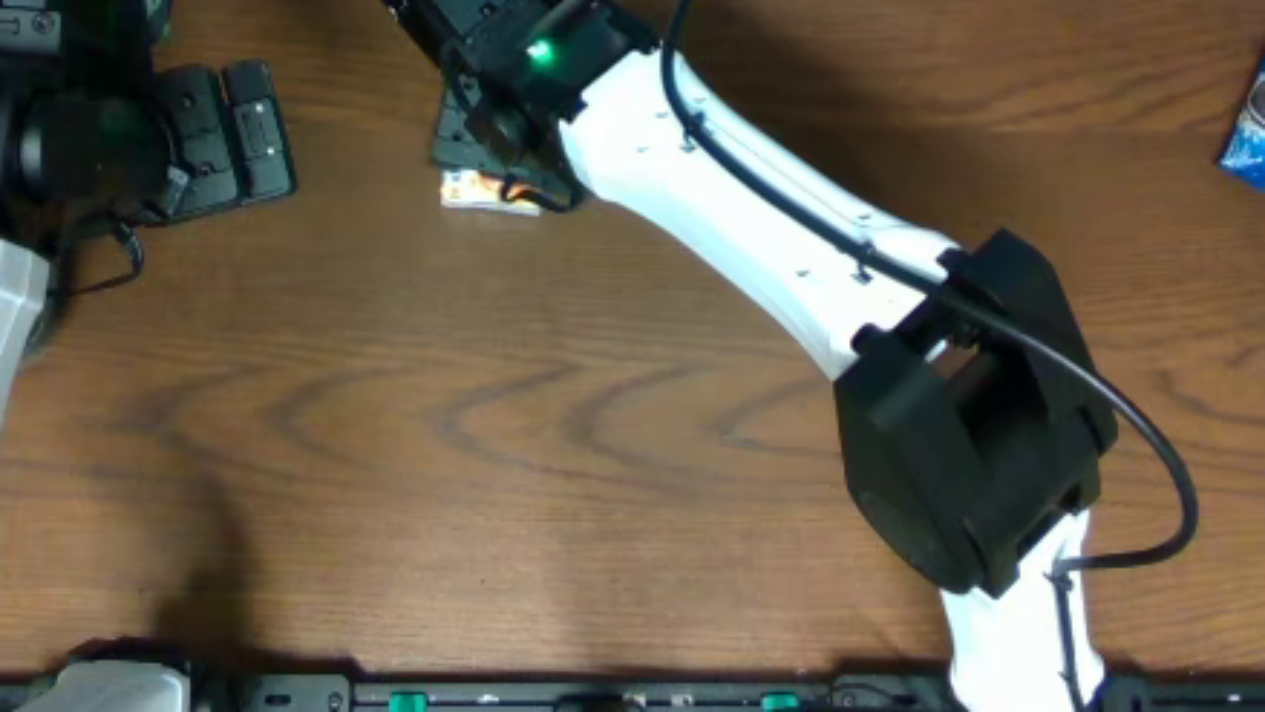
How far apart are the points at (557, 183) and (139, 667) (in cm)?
34.8
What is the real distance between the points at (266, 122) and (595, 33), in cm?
15.8
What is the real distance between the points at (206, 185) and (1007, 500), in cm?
36.2
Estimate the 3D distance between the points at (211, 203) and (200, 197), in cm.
0.6
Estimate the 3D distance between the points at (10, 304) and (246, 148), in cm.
19.8
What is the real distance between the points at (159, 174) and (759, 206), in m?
0.259
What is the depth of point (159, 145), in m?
0.574
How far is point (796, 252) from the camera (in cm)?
51.3
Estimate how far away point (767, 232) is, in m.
0.522
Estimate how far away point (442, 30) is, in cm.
67.6
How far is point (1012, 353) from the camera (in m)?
0.533
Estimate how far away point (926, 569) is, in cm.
53.7
